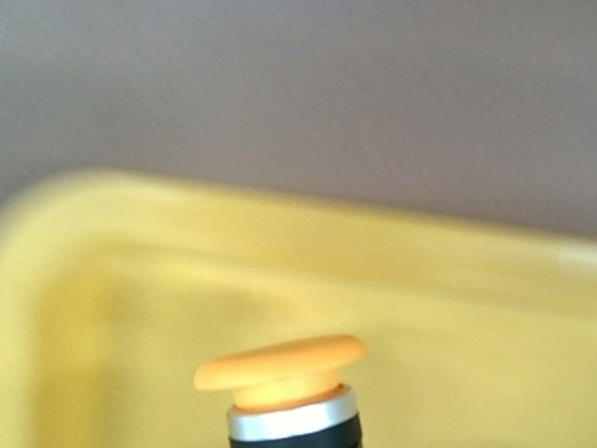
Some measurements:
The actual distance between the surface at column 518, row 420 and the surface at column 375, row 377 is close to 47 mm.
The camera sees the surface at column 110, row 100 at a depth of 182 mm.
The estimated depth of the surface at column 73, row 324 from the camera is 181 mm.
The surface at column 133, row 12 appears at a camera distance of 179 mm.
